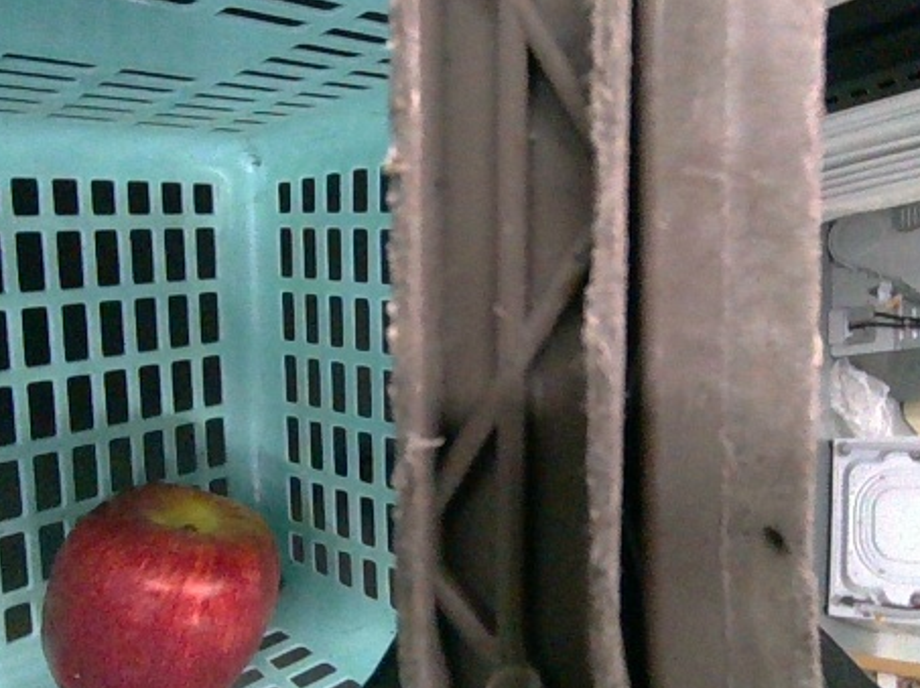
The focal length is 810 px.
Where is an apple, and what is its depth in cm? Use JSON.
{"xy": [161, 597], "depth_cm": 25.5}
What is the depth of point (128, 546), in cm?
26.0
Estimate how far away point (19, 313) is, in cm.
28.5
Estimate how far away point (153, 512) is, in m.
0.274
